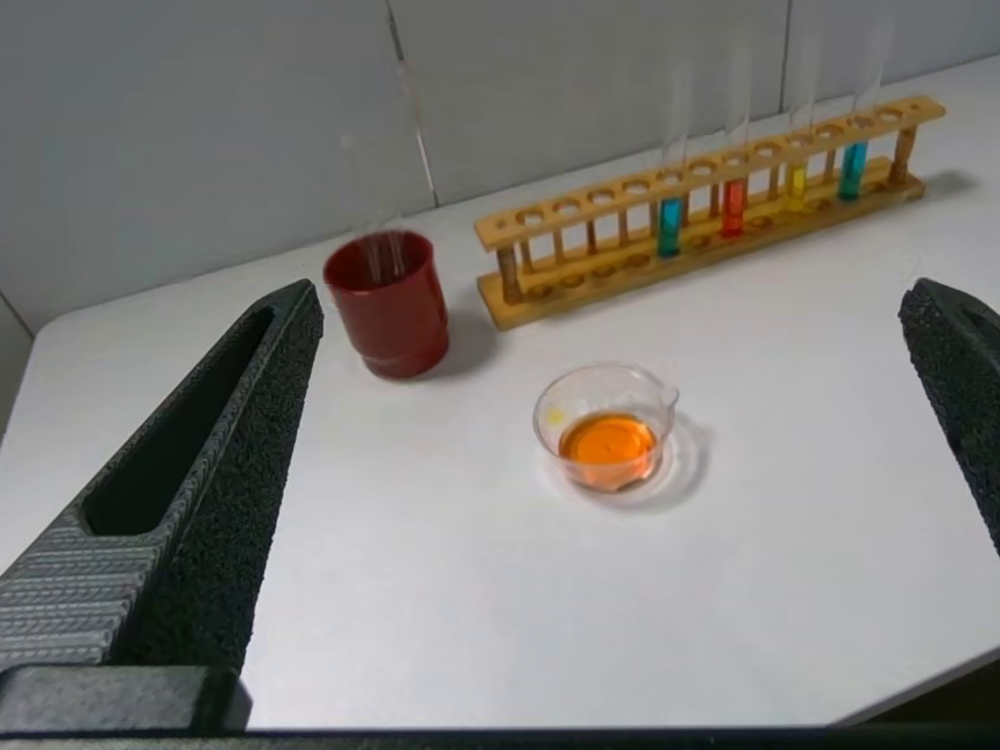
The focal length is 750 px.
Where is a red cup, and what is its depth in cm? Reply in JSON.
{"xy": [385, 294], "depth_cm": 52.2}
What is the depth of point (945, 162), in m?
0.702
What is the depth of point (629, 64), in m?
0.741
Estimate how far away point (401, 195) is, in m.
0.751
